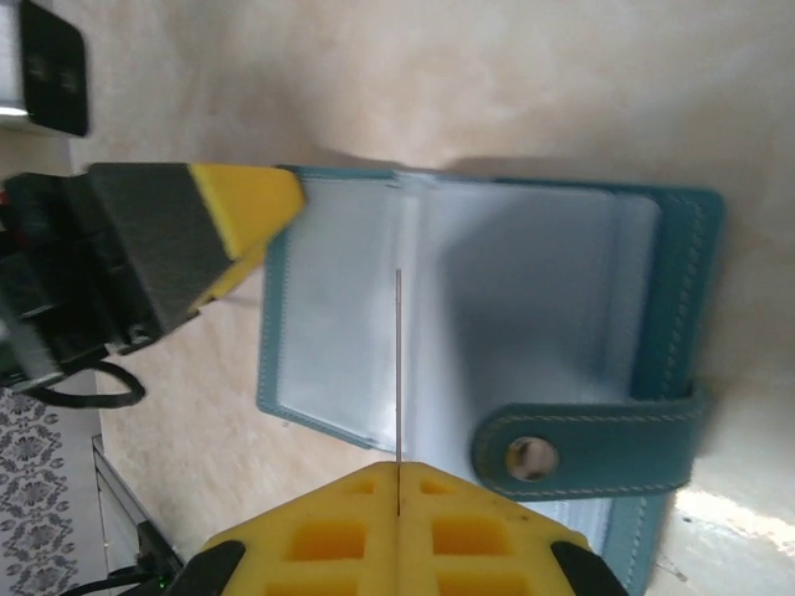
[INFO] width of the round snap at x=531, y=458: 0.4 inches
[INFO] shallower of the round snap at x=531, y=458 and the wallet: The round snap
